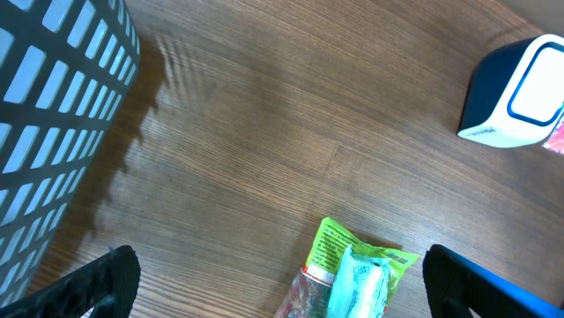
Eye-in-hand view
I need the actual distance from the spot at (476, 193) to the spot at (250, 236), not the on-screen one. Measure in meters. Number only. 0.318
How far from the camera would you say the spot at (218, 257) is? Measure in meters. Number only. 0.328
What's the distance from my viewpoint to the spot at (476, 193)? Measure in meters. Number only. 0.398
